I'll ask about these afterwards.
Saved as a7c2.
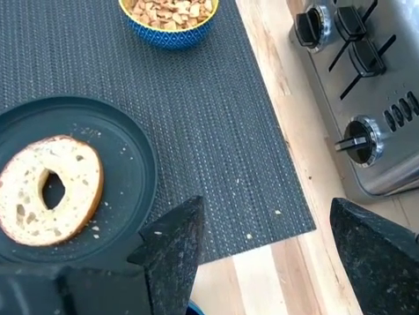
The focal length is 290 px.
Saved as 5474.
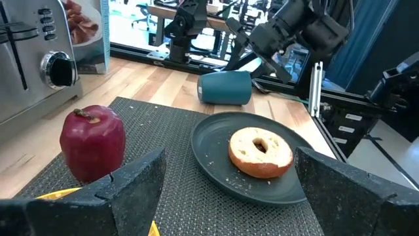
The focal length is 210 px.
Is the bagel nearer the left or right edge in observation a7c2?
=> left
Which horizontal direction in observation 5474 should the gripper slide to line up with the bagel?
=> right
